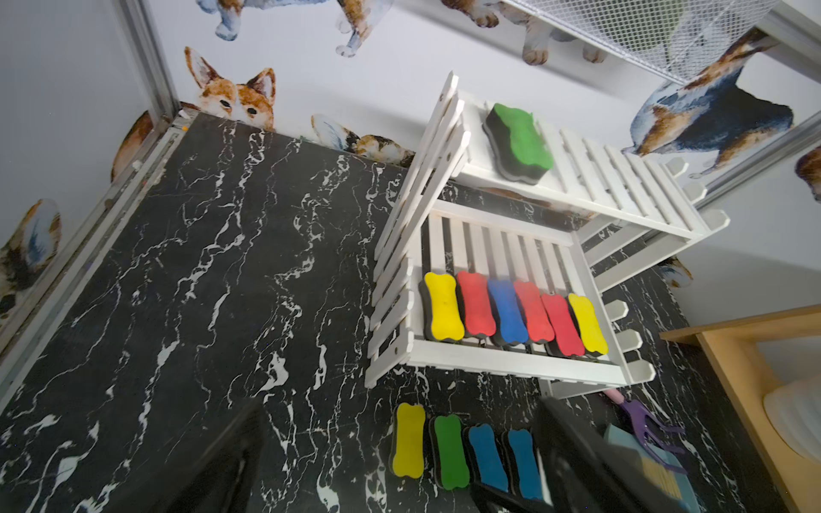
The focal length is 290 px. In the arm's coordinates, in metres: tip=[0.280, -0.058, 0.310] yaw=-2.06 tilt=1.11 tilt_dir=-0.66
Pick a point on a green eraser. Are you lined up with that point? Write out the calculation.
Green eraser: at (517, 142)
Spot straight below the gripper: (316, 450)
Offset right in the picture ≈ 0.095 m
Offset up in the picture ≈ 0.179 m
Picture right, in the arm's axes = (cos(yaw), sin(yaw)) = (cos(-2.06), sin(-2.06)) = (-0.470, -0.883)
Picture up, in the arm's axes = (-sin(yaw), cos(yaw)) = (0.883, -0.470)
Move = offset right · picture right + offset up · picture up = 0.095 · (-0.470, -0.883) + 0.179 · (0.883, -0.470) = (0.113, -0.168) m
Target = tip + move = (0.280, -0.058) + (0.113, -0.168) = (0.393, -0.226) m
Length of the move = √(0.113² + (-0.168)²) = 0.202 m
Lined up (within 0.02 m)? 0.202 ≥ 0.02, so no
